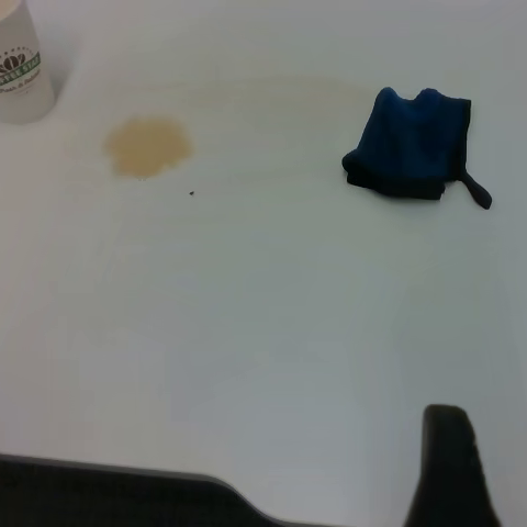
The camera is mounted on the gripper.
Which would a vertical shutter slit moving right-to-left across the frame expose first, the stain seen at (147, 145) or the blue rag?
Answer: The blue rag
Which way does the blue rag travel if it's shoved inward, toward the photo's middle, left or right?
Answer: Left
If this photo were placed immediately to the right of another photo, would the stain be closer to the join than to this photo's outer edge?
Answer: Yes
